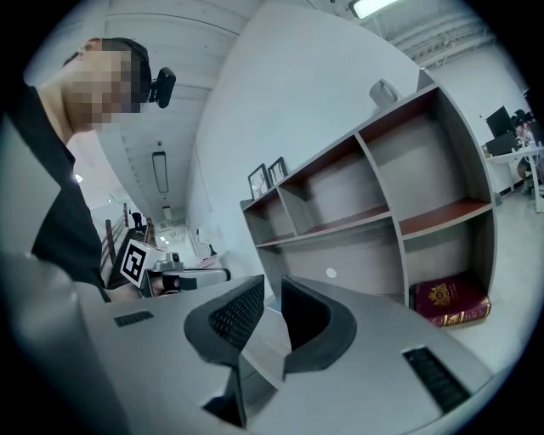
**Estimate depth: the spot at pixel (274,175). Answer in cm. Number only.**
63

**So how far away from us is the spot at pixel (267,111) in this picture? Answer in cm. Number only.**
58

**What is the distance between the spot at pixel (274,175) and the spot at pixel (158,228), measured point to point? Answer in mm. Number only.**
5222

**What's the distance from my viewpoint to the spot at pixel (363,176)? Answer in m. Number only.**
0.36

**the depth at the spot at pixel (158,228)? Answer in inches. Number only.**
147

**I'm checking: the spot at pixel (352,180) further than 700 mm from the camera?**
No

